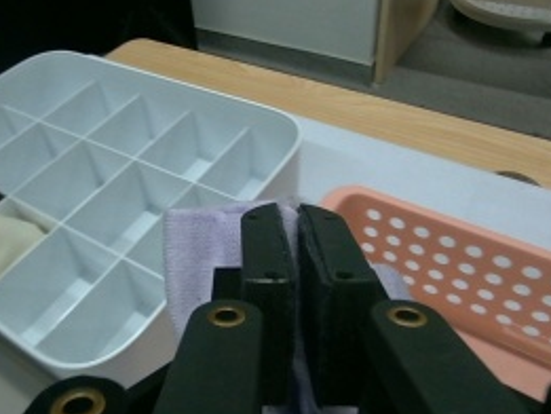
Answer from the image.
The difference in camera distance, the surface at x=136, y=13 minus the surface at x=13, y=256, is 1199 mm.
Measured point to point, the surface at x=239, y=5 and the surface at x=45, y=77 are 1330 mm apart.
The depth of the surface at x=51, y=201 is 376 mm.
The surface at x=45, y=77 has a depth from the camera of 460 mm.
